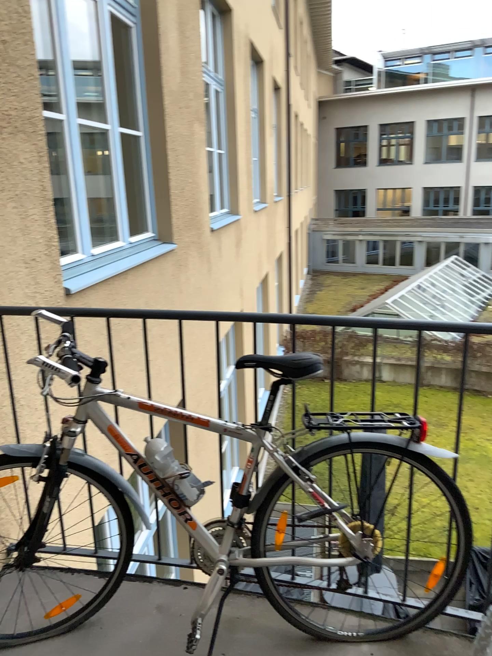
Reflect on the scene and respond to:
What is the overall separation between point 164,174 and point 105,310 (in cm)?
291

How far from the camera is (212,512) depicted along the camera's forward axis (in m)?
1.74

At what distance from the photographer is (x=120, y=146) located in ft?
13.4

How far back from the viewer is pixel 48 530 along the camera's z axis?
2.05 metres

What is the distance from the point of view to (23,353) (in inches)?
86.8

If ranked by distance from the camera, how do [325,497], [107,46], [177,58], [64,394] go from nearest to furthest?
[325,497]
[64,394]
[107,46]
[177,58]

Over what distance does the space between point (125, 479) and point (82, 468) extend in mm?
139

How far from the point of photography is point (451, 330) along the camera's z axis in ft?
5.08

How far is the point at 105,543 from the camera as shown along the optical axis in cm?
197

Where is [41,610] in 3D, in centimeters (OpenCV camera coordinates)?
(-70, 100, 188)

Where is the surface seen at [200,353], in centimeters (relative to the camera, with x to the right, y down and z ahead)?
(-15, 11, 183)

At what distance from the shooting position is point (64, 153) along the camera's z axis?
120 inches

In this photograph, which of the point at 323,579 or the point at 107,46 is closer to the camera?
the point at 323,579

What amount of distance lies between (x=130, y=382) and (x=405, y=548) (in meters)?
2.28

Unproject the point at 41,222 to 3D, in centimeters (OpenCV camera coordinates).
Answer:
(-88, -42, 236)

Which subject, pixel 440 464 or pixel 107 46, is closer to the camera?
pixel 440 464

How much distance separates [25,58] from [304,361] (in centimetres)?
168

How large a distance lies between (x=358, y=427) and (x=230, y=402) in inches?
16.7

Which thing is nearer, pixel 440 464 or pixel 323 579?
pixel 440 464

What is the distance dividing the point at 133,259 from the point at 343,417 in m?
2.27

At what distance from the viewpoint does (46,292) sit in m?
2.40

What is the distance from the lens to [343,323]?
1692mm

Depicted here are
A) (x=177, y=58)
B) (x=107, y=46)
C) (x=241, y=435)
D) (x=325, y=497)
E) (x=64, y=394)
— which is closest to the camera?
(x=241, y=435)
